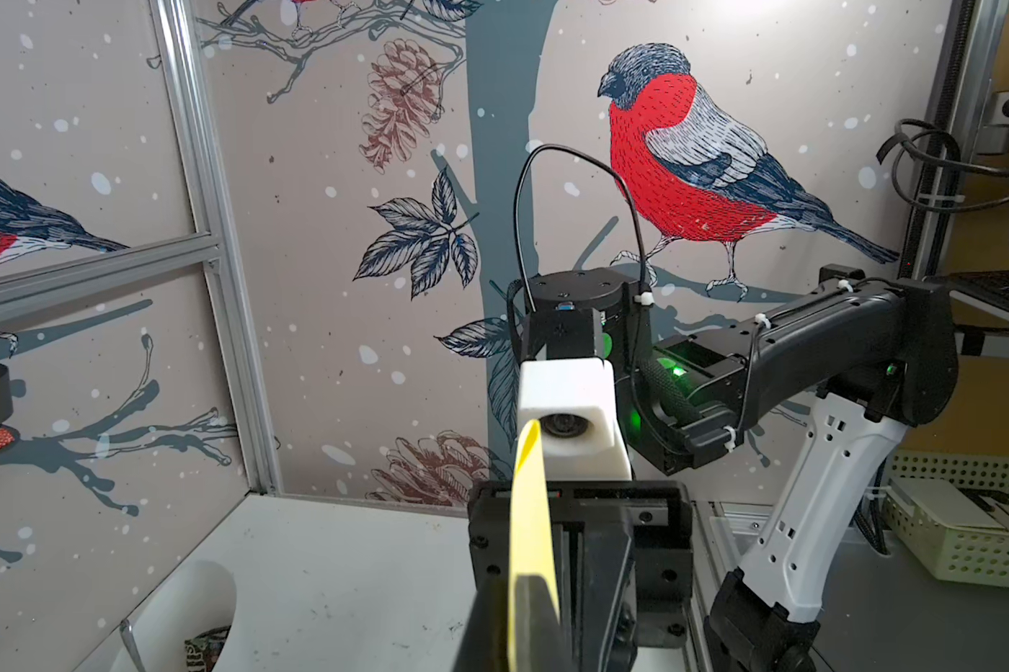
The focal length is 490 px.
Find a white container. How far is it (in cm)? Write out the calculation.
Position in the image: (190, 606)
Edge pixels: (142, 661), (251, 661)
Span in pixels = 251 - 142 = 109 px
Actual span: about 10.2 cm
Depth = focal length * actual span / span in pixels = 490 * 10.2 / 109 = 45.9 cm
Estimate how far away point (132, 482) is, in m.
0.690
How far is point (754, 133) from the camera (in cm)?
64.5
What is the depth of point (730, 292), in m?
0.713
